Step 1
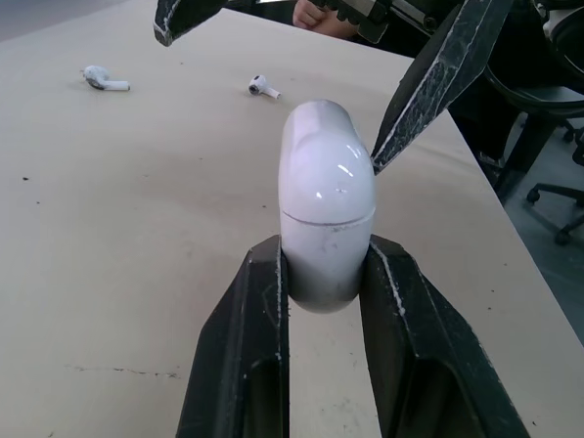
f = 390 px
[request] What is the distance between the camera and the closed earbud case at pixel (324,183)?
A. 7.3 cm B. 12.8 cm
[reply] A. 7.3 cm
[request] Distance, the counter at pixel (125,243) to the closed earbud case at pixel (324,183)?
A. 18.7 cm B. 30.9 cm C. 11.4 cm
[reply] C. 11.4 cm
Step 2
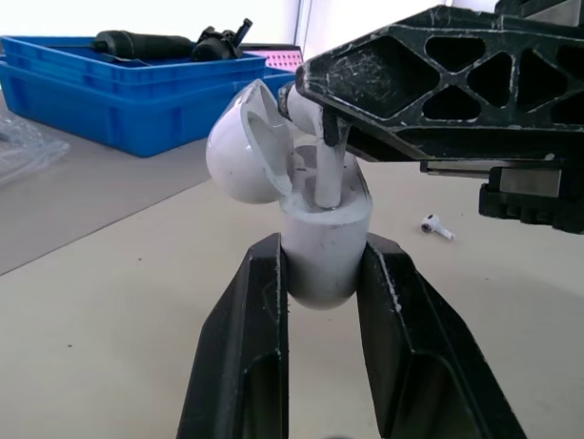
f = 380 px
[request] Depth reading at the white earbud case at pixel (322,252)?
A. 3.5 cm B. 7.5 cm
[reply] B. 7.5 cm
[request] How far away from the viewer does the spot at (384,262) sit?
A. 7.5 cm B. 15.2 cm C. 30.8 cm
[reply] A. 7.5 cm
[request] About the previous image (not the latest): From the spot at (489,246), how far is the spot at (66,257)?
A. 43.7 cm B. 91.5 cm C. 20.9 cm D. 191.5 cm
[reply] C. 20.9 cm
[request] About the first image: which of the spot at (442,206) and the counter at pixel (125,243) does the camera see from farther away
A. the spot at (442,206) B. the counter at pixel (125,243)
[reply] A. the spot at (442,206)
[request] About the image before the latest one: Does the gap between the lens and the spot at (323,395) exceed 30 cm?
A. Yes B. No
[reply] B. No
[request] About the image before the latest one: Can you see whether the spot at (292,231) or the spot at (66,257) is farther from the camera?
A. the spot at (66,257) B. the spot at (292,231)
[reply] A. the spot at (66,257)
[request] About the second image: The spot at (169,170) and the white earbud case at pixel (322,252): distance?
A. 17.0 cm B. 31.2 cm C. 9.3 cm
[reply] B. 31.2 cm
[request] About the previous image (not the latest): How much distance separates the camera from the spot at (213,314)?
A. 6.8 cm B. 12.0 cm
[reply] A. 6.8 cm
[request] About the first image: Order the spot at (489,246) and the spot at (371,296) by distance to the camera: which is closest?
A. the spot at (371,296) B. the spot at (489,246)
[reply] A. the spot at (371,296)
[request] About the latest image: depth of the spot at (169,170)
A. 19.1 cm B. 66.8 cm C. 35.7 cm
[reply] C. 35.7 cm
